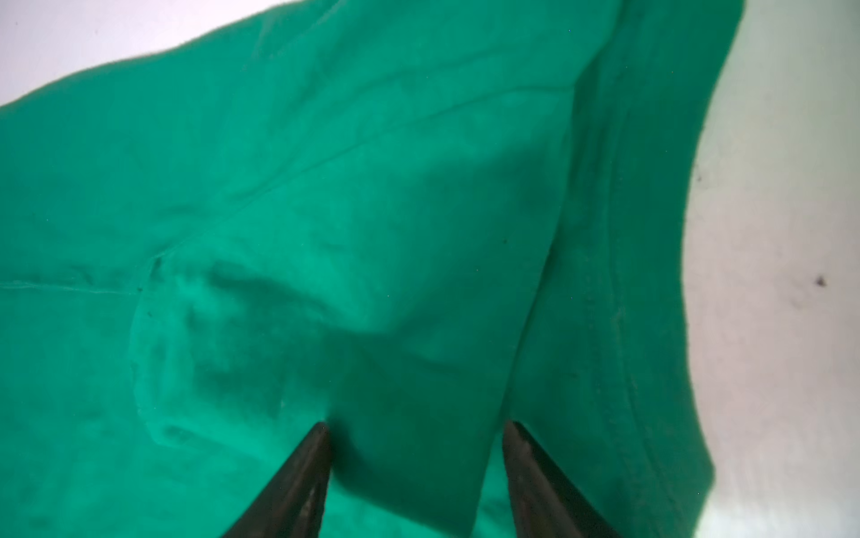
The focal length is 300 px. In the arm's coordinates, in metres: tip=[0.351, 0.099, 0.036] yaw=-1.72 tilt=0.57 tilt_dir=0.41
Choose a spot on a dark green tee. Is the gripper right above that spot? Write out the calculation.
Dark green tee: pixel (347, 215)
Spot straight below the gripper: (428, 411)
Error right in the image ≈ -0.030 m
Error up in the image ≈ 0.069 m
Image right, in the arm's axes = (cos(yaw), sin(yaw)) = (cos(-1.72), sin(-1.72)) = (-0.149, -0.989)
Image up, in the arm's axes = (-sin(yaw), cos(yaw)) = (0.989, -0.149)
Move = error right * image right + error up * image up = -0.030 * (-0.149, -0.989) + 0.069 * (0.989, -0.149) = (0.073, 0.019) m
New position = tip + move = (0.351, 0.099) + (0.073, 0.019) = (0.424, 0.118) m
Distance to move = sqrt(0.073^2 + 0.019^2) = 0.075 m
Lined up (within 0.02 m)? 0.075 >= 0.02, so no
